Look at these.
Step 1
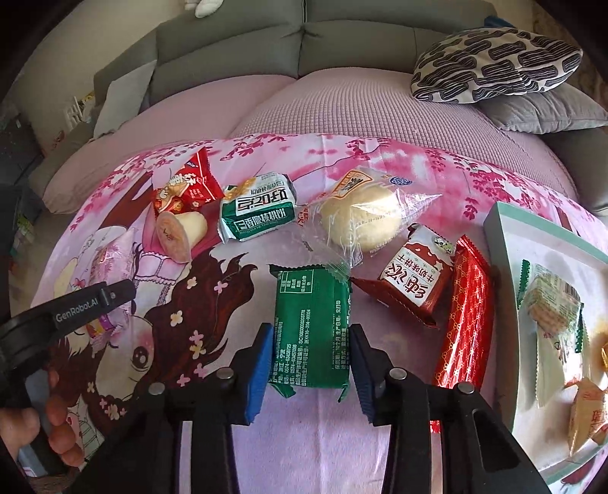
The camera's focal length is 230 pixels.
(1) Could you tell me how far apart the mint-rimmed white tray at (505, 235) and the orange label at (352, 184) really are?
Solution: 0.127 m
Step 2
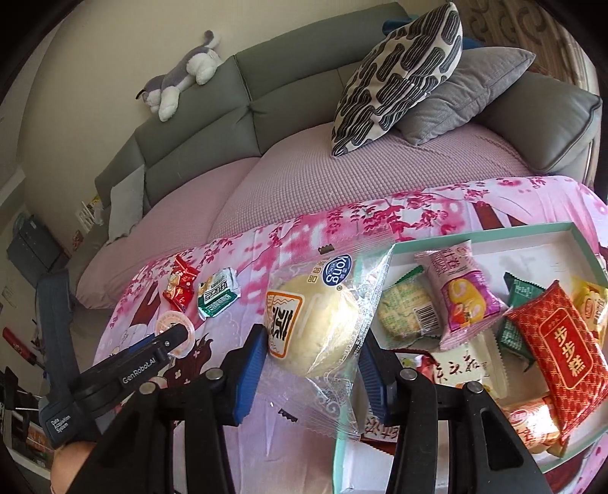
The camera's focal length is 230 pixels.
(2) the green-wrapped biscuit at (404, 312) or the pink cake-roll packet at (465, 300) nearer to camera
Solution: the pink cake-roll packet
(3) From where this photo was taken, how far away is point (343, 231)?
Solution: 0.309 m
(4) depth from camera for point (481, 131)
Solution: 0.334 m
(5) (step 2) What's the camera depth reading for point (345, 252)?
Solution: 0.112 m
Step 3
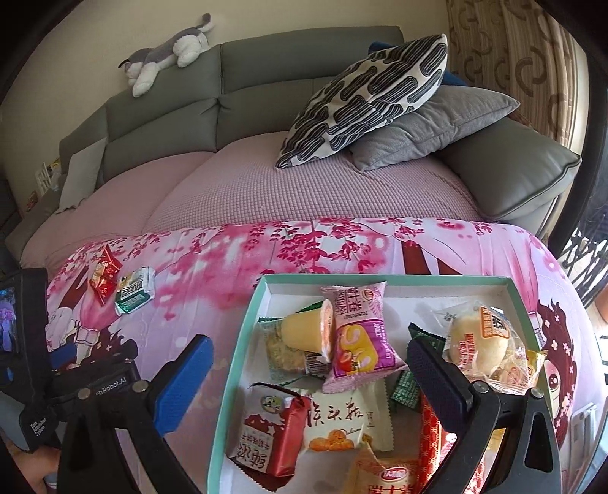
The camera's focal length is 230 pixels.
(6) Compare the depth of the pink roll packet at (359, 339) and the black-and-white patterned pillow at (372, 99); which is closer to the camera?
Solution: the pink roll packet
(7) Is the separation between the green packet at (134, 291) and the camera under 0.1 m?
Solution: no
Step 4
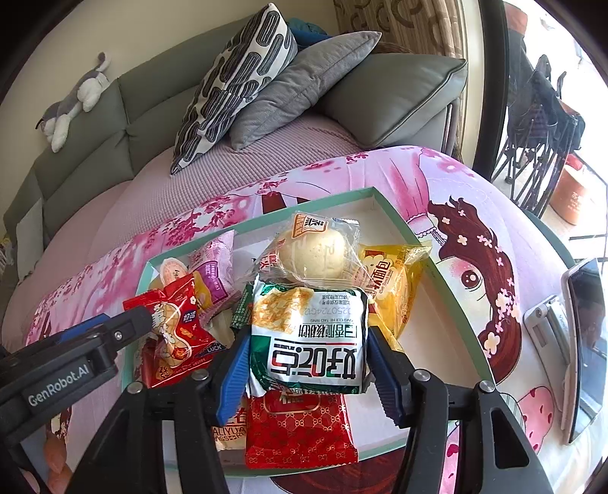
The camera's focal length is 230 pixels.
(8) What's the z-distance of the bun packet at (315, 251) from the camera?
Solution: 0.148 m
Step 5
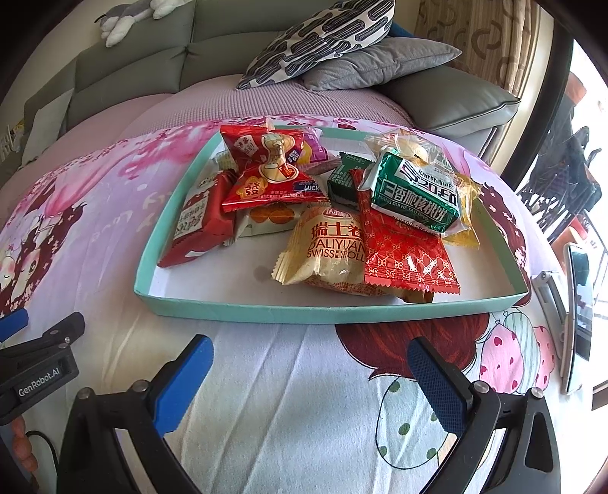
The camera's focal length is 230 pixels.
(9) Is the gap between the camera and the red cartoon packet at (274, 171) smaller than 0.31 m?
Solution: yes
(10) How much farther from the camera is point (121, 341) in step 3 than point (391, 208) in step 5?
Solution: 0.090 m
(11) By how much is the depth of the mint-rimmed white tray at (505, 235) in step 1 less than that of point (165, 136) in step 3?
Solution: 0.629 m
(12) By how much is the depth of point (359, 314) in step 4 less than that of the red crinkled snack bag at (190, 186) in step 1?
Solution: 0.071 m
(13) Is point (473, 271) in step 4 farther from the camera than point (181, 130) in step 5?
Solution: no
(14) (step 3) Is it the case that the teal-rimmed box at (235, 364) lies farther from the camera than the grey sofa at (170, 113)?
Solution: no
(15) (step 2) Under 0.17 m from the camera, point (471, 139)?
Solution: no
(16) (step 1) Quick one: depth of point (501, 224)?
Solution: 0.135 m
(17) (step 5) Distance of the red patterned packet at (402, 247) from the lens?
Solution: 0.121 m
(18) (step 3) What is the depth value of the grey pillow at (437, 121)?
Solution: 0.340 m
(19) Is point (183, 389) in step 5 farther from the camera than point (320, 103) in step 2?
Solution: no
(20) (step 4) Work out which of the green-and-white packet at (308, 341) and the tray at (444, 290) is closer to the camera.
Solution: the green-and-white packet
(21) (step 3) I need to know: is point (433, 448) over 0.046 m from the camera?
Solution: yes
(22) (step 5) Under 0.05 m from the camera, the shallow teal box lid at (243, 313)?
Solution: no
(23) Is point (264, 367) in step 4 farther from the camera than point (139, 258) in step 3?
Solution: no
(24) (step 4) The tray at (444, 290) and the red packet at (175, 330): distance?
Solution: 0.206 m
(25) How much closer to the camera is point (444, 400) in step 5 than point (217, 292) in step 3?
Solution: 0.199 m
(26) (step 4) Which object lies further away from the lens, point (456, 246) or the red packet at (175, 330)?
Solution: point (456, 246)
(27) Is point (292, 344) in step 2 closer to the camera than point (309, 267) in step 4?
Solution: yes
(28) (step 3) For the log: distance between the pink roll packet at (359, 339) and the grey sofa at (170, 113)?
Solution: 1.151 m
